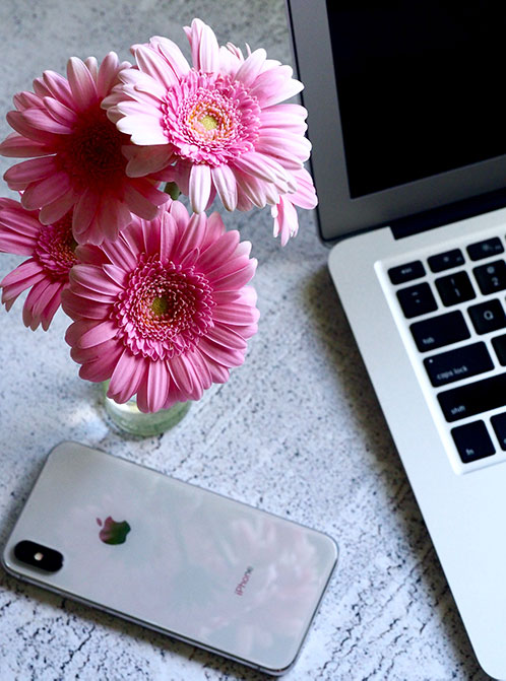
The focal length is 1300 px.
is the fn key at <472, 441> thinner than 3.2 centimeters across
Yes

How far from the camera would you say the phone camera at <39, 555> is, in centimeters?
Maybe 58.7 centimeters.

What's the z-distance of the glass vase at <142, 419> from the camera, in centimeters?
I'd say 60.7 centimeters.

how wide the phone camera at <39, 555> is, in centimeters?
Looks like 1.0 centimeters.

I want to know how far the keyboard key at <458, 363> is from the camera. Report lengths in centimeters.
That's 60.2 centimeters.

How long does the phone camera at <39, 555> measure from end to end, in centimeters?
close to 2.3 centimeters

